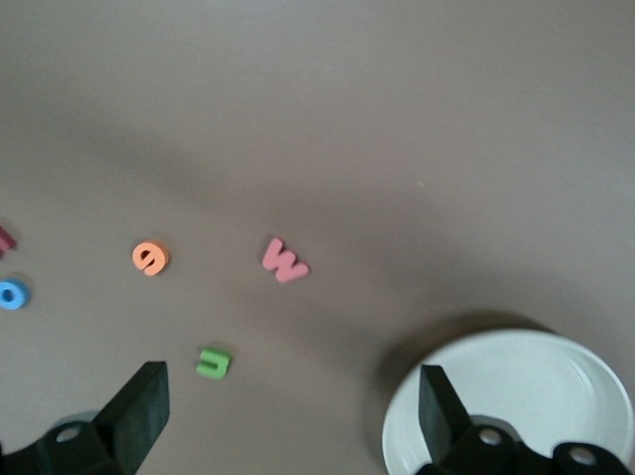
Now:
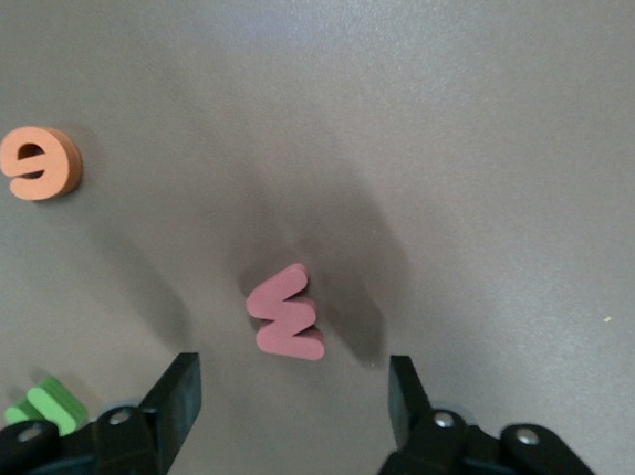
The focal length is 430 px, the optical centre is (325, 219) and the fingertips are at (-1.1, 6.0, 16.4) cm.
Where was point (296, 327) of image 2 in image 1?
[289, 264]
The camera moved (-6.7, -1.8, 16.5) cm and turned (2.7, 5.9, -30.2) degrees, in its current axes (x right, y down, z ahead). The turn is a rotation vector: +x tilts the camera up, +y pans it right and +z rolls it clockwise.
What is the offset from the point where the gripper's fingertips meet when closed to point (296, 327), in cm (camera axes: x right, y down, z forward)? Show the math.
In image 1: (289, 264)
Lens distortion: small
Corrected for the turn = (289, 264) rotated by (-2.7, -5.9, 30.2) degrees = (222, 248)
Disparity in y = 248 - 327 = -79 px
Pixels from centre = 248 - 219 = 29 px
Depth = (focal length × move down - pixels from centre × move ahead) / disparity = (430 × (-1.8) - 29 × 16.5) / (-79) = (-774 - 478.5) / (-79) = -1252.5 / (-79) = 15.9 cm
Right of the camera = (x - centre x) × depth / focal length = (296 - 325) × 15.9 / 430 = -1.1 cm
Down from the camera = (y - centre y) × depth / focal length = (327 - 219) × 15.9 / 430 = 4.0 cm
From the fingertips = (right, down, depth) - fingertips = (-1.1, 4.0, 15.9) - (-1.1, 6.0, 16.4) = (0.0, -2.0, -0.5) cm
Between the fingers? no
